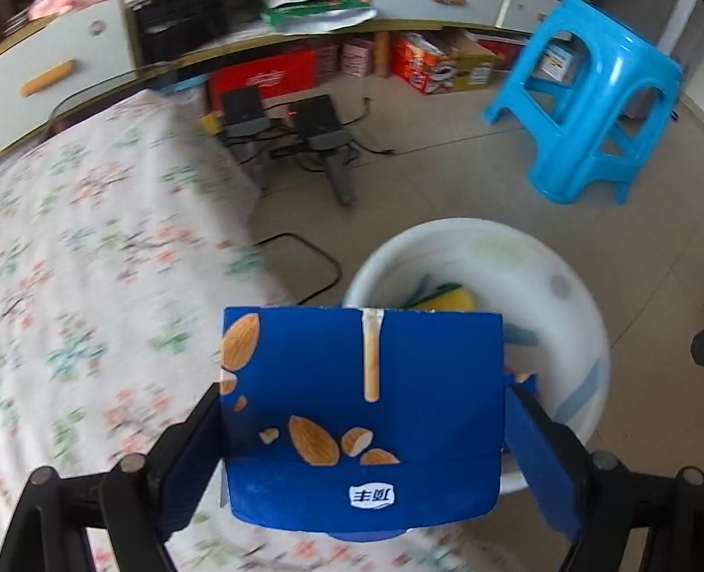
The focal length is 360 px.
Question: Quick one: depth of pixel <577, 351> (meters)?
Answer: Estimated at 0.228 m.

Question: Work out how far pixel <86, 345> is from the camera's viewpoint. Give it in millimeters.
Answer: The depth is 167 mm.

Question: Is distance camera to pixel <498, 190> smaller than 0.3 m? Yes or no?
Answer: no

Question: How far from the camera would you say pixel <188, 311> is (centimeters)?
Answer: Looks like 18.5 cm.

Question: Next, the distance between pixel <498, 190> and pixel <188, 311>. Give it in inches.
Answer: roughly 28.6 in

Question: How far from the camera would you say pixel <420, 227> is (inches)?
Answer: Somewhere near 9.6 in.

